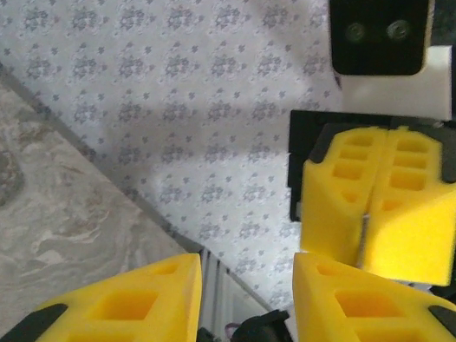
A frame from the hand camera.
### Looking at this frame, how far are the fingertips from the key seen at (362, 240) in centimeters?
3.4

